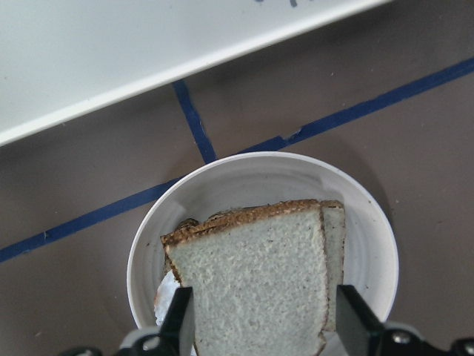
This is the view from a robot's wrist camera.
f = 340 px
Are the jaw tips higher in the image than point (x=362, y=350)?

Yes.

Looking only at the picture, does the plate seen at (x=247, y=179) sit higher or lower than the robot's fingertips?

In the picture, the plate seen at (x=247, y=179) appears higher than the robot's fingertips.

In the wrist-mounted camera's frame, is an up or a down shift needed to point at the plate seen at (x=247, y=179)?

In the picture, up.

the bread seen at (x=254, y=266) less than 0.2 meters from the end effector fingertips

yes

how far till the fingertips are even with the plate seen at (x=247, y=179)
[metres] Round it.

About 0.09 meters along the axis.

